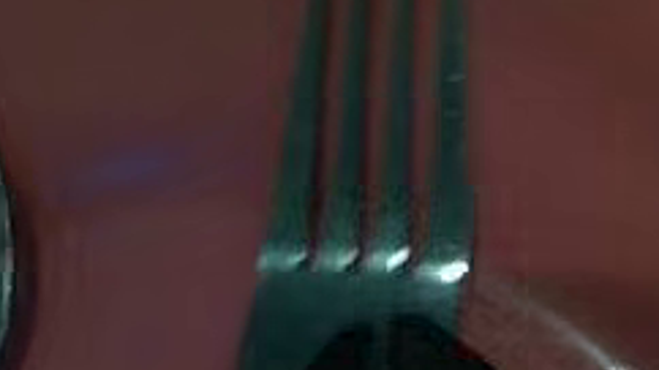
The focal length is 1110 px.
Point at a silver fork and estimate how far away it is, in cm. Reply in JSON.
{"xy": [325, 281], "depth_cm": 11.6}
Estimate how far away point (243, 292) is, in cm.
12.0
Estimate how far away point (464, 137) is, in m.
0.117
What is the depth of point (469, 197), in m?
0.116
